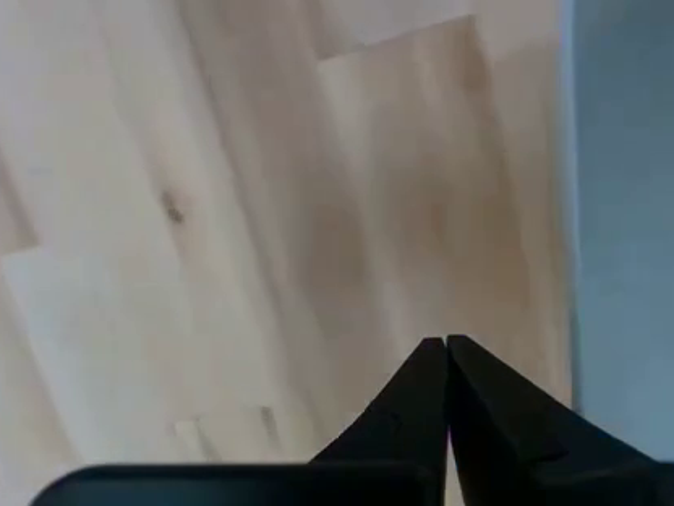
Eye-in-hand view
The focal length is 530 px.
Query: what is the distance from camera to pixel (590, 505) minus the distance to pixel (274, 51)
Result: -10.8cm
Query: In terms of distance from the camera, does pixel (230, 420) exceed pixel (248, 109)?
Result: Yes
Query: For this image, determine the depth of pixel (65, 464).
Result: 20.5cm
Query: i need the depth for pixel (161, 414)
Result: 18.8cm
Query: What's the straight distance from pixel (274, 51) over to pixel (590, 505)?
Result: 13.9cm
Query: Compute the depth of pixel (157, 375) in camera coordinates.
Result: 18.5cm
